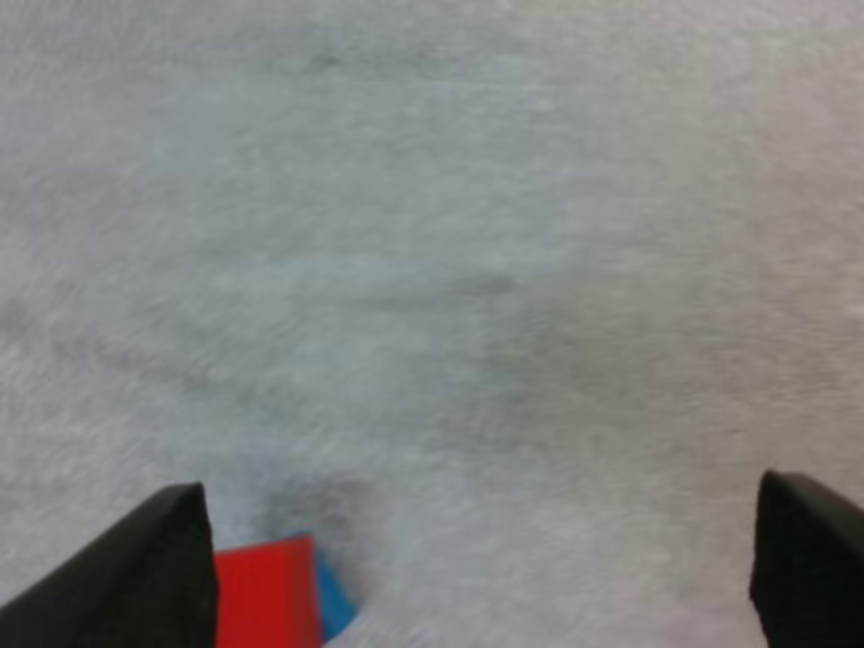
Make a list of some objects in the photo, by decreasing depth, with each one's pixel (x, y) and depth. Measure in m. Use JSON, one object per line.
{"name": "blue block", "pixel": [336, 612], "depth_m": 0.306}
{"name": "red block", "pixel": [267, 596], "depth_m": 0.244}

